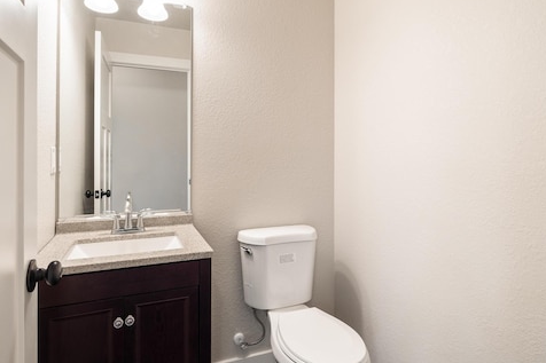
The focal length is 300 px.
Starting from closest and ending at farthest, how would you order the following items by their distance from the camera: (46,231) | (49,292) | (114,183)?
(49,292) < (46,231) < (114,183)

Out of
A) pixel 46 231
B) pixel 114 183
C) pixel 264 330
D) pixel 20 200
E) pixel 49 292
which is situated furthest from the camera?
pixel 264 330

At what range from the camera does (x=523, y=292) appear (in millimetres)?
1097

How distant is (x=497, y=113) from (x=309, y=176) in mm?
1022

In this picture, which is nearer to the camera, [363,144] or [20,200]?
[20,200]

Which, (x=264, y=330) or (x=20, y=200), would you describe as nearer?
(x=20, y=200)

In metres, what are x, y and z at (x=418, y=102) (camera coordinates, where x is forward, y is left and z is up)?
(1.41, -0.65, 0.37)

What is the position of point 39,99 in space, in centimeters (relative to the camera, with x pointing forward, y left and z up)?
(110, 93, 33)

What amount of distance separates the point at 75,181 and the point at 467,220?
5.76ft

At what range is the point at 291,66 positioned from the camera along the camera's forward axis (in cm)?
184

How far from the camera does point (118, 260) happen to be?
1.12 m

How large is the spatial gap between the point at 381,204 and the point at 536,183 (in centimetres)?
68

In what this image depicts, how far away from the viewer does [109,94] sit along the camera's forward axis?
1.53 metres

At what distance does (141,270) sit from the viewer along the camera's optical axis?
1.16 meters

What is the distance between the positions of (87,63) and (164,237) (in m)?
0.99

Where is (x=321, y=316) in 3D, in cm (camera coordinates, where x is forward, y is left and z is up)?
(157, -23, -66)

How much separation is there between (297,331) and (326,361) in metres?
0.22

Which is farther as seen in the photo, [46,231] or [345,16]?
[345,16]

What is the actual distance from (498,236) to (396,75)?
2.70 feet

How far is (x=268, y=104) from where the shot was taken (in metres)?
1.80

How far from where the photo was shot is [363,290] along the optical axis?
1.82m

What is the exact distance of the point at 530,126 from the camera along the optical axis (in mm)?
1037

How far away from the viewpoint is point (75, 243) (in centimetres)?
132
